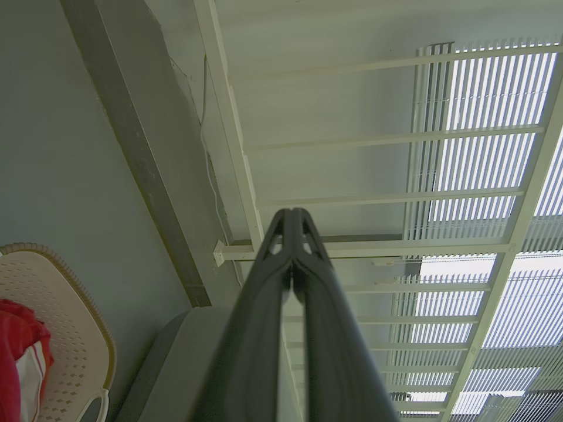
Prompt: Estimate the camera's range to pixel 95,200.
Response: about 608 millimeters

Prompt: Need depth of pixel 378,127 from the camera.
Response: about 990 millimeters

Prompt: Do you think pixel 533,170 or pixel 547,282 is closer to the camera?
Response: pixel 533,170

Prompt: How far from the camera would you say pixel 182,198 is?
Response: about 836 millimeters

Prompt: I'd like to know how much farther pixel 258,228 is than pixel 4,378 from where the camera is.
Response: about 625 millimeters

